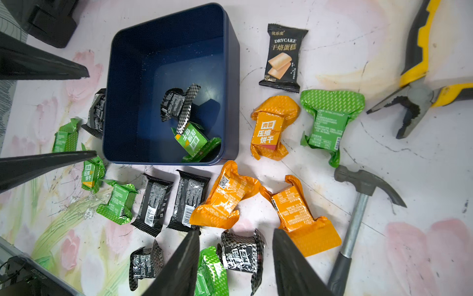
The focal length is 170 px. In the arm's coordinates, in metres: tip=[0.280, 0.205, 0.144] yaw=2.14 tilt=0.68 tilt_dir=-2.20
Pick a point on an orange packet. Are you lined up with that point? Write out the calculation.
Orange packet: at (234, 187)
Where the gripper would land if lowered straight down: (262, 203)
Offset right in the picture ≈ -0.031 m
Offset up in the picture ≈ 0.021 m
Picture right, in the arm's axes = (cos(yaw), sin(yaw)) = (cos(2.14), sin(2.14)) = (-0.539, 0.842)
Picture up, in the arm's axes = (-sin(yaw), cos(yaw)) = (-0.842, -0.539)
Move = offset right × picture right + offset up × picture up = -0.031 × (-0.539, 0.842) + 0.021 × (-0.842, -0.539) = (-0.001, -0.037) m
Target = tip + move = (0.280, 0.205) + (-0.001, -0.037) = (0.279, 0.168) m
Length of the move = √((-0.001)² + (-0.037)²) = 0.037 m
Lined up (within 0.02 m)? 0.037 ≥ 0.02, so no
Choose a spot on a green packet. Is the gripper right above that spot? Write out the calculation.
Green packet: at (115, 211)
Where the gripper would land if lowered straight down: (262, 203)
Offset right in the picture ≈ -0.234 m
Offset up in the picture ≈ -0.022 m
Picture right, in the arm's axes = (cos(yaw), sin(yaw)) = (cos(2.14), sin(2.14)) = (-0.539, 0.842)
Picture up, in the arm's axes = (-sin(yaw), cos(yaw)) = (-0.842, -0.539)
Move = offset right × picture right + offset up × picture up = -0.234 × (-0.539, 0.842) + (-0.022) × (-0.842, -0.539) = (0.145, -0.185) m
Target = tip + move = (0.280, 0.205) + (0.145, -0.185) = (0.425, 0.020) m
Length of the move = √(0.145² + (-0.185)²) = 0.235 m
Lined up (within 0.02 m)? 0.235 ≥ 0.02, so no
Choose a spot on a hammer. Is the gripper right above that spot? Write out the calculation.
Hammer: at (365, 181)
Where the gripper would land if lowered straight down: (262, 203)
Offset right in the picture ≈ 0.112 m
Offset up in the picture ≈ 0.030 m
Picture right, in the arm's axes = (cos(yaw), sin(yaw)) = (cos(2.14), sin(2.14)) = (-0.539, 0.842)
Picture up, in the arm's axes = (-sin(yaw), cos(yaw)) = (-0.842, -0.539)
Move = offset right × picture right + offset up × picture up = 0.112 × (-0.539, 0.842) + 0.030 × (-0.842, -0.539) = (-0.086, 0.078) m
Target = tip + move = (0.280, 0.205) + (-0.086, 0.078) = (0.194, 0.283) m
Length of the move = √((-0.086)² + 0.078²) = 0.116 m
Lined up (within 0.02 m)? 0.116 ≥ 0.02, so no
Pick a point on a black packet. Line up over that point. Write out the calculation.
Black packet: at (286, 37)
Where the gripper would land if lowered straight down: (262, 203)
Offset right in the picture ≈ 0.038 m
Offset up in the picture ≈ 0.201 m
Picture right, in the arm's axes = (cos(yaw), sin(yaw)) = (cos(2.14), sin(2.14)) = (-0.539, 0.842)
Picture up, in the arm's axes = (-sin(yaw), cos(yaw)) = (-0.842, -0.539)
Move = offset right × picture right + offset up × picture up = 0.038 × (-0.539, 0.842) + 0.201 × (-0.842, -0.539) = (-0.190, -0.076) m
Target = tip + move = (0.280, 0.205) + (-0.190, -0.076) = (0.090, 0.129) m
Length of the move = √((-0.190)² + (-0.076)²) = 0.205 m
Lined up already (within 0.02 m)? 0.205 ≥ 0.02, so no
